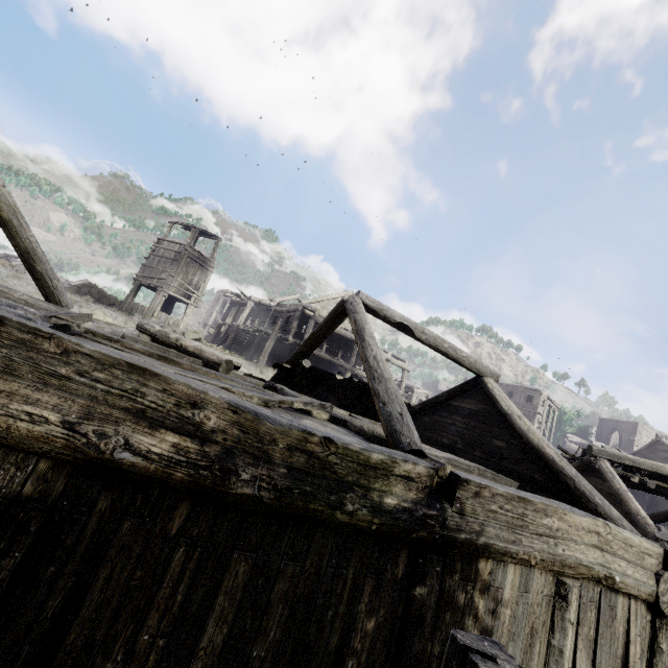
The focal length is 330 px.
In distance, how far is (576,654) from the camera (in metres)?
4.38

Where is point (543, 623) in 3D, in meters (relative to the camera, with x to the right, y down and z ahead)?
(2.68, 3.71, 4.27)

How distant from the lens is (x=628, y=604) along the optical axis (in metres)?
4.95

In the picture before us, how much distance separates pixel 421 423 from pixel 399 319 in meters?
4.30

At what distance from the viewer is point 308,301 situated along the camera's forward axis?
85.9 feet

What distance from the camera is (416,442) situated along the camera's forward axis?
438 cm

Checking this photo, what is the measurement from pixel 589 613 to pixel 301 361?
8.13 m

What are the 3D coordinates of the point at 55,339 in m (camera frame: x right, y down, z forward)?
(-2.10, 0.04, 2.53)

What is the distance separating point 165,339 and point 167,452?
27.4 ft

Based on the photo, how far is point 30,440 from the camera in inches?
93.1

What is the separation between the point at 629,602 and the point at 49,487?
24.6 feet

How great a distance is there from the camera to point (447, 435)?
10.1 metres

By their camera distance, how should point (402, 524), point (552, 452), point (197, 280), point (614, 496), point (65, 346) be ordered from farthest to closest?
point (197, 280), point (614, 496), point (552, 452), point (402, 524), point (65, 346)

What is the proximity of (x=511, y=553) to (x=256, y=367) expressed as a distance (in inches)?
714

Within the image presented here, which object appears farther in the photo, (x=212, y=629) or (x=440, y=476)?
(x=440, y=476)

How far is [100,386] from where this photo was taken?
104 inches

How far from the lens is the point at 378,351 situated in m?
6.35

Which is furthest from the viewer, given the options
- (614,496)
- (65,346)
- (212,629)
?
(614,496)

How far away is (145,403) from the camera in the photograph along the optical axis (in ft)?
9.06

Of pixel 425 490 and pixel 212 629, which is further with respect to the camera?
pixel 425 490

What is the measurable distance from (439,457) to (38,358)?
6289 mm

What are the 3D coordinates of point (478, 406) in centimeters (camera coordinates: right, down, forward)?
(419, 210, 967)

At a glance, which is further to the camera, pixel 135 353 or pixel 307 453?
pixel 135 353
